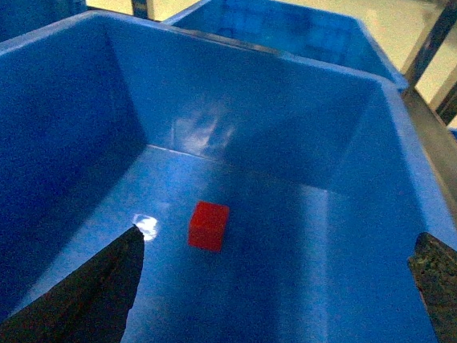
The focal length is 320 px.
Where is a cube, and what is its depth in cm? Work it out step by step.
Position in the image: (208, 225)
Edges: (202, 248), (213, 203)
Apparent size = sqrt((213 - 202)^2 + (248 - 203)^2) = 46 px
Real size ≈ 4.9 cm
Depth = focal length * real size / apparent size = 320 * 4.9 / 46 = 34.1 cm
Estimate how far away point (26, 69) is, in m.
0.276
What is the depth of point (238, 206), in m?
0.401
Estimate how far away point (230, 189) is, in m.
0.422
